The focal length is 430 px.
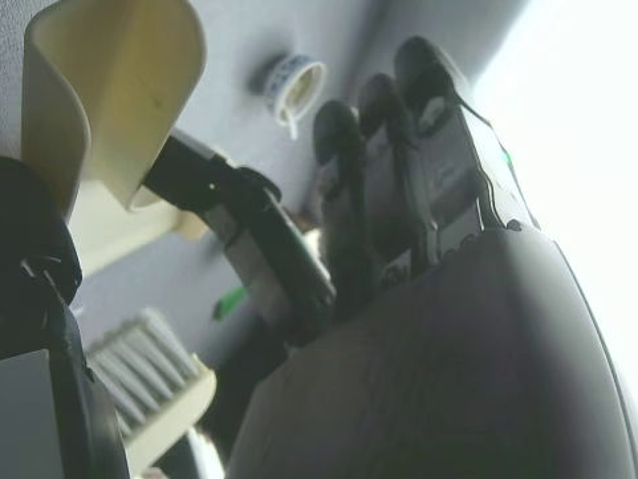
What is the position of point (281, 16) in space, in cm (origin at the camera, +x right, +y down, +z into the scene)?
(-1.9, -11.6, 23.0)

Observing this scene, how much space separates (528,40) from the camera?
0.910 feet

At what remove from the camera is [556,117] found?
12.11 inches

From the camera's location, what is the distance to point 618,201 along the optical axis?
0.325 m

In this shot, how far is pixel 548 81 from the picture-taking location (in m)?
0.293

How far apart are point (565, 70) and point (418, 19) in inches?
4.26

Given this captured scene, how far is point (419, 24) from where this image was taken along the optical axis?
31.4 cm

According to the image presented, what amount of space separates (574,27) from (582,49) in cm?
1.6

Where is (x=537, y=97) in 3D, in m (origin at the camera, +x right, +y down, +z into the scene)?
(0.156, -0.101, 0.304)

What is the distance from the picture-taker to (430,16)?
305 mm

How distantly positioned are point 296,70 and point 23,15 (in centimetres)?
14.0

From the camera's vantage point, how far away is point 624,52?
25.9 centimetres

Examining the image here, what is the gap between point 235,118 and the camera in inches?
10.30

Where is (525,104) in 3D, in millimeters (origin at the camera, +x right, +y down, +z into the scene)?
(151, -99, 311)

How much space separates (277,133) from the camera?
0.321 metres
